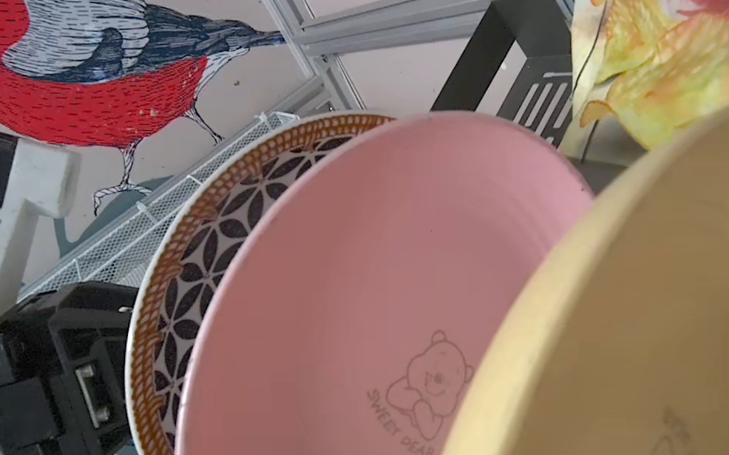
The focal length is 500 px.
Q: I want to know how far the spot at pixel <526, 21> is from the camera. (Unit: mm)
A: 374
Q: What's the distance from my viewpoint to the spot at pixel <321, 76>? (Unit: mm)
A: 750
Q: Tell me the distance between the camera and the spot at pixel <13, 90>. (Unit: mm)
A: 626
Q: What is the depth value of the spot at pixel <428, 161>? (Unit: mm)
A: 169
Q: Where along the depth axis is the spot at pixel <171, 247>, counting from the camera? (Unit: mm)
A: 187
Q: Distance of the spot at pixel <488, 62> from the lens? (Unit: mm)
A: 388
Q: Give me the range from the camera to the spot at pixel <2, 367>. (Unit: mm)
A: 230
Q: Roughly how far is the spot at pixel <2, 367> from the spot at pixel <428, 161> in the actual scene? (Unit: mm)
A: 199
